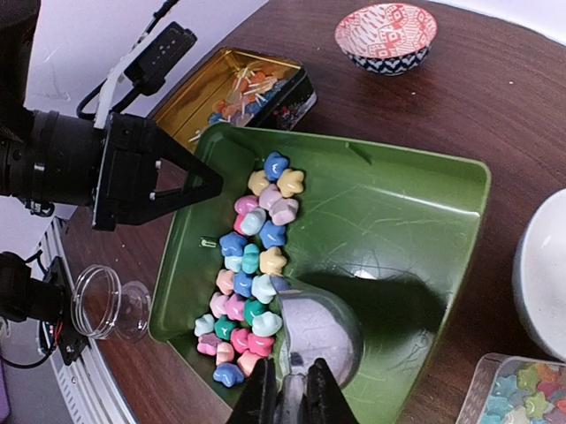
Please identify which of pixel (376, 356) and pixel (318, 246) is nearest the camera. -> pixel (376, 356)
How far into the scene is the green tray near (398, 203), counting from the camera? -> 6.9 inches
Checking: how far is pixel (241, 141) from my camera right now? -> 9.4 inches
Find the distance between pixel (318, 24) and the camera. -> 16.5 inches
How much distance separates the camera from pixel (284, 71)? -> 13.5 inches
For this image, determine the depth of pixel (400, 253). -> 6.7 inches
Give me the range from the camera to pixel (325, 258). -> 8.1 inches
